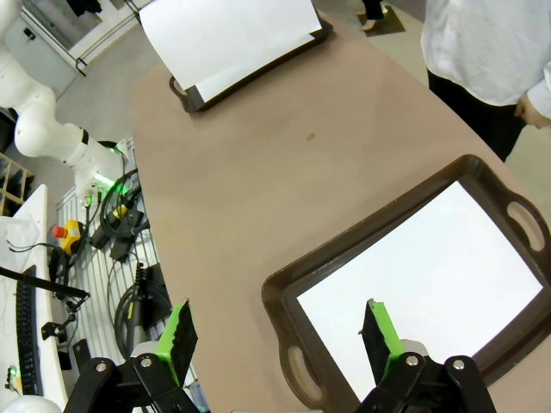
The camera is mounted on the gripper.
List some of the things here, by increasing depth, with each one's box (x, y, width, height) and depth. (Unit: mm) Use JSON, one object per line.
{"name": "white paper sheet", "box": [298, 182, 244, 219], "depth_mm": 370}
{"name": "brown serving tray", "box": [262, 155, 289, 258], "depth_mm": 442}
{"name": "white paper sheet", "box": [140, 0, 180, 89], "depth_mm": 505}
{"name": "black keyboard", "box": [16, 267, 26, 129], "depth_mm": 670}
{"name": "white paper sheet", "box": [195, 34, 118, 68], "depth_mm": 695}

